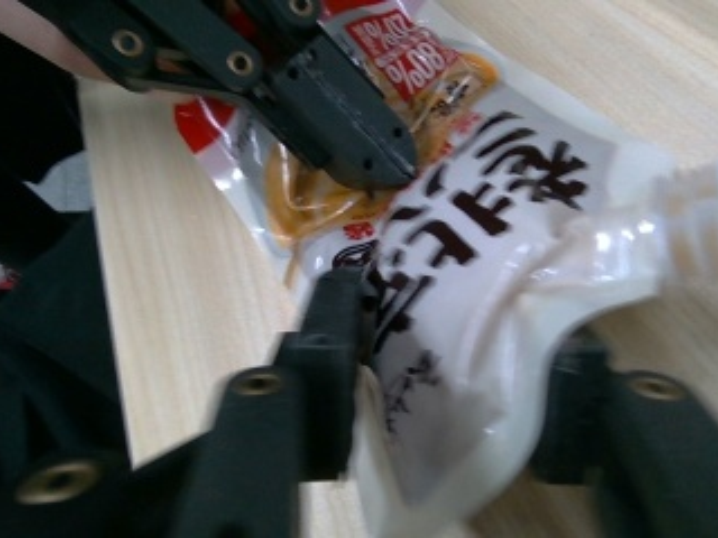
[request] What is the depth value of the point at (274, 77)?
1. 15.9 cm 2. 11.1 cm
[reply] 2
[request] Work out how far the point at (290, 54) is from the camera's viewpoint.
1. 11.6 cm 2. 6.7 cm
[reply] 1
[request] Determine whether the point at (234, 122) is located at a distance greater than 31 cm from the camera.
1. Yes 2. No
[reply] 2
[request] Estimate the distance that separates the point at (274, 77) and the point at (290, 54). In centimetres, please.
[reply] 0.9 cm
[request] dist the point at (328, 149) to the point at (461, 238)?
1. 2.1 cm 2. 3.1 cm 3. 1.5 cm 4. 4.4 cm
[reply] 4
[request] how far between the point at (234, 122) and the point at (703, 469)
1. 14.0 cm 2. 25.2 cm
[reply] 1
